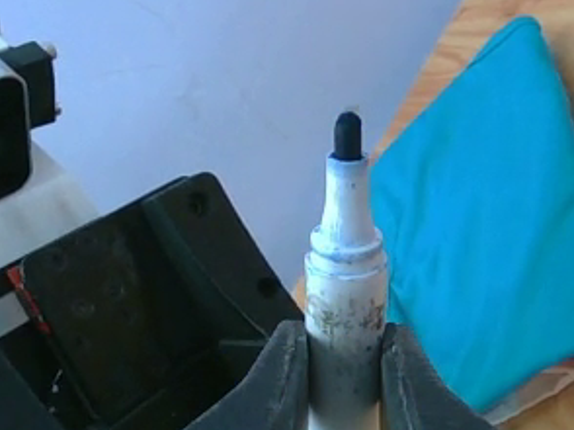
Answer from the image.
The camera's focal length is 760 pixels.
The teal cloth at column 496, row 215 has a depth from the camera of 48.5 cm.
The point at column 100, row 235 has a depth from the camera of 21.2 cm.
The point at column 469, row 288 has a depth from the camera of 47.9 cm.
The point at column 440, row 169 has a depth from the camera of 56.7 cm.
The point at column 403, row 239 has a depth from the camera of 57.0 cm.
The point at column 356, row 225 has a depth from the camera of 12.7 cm.
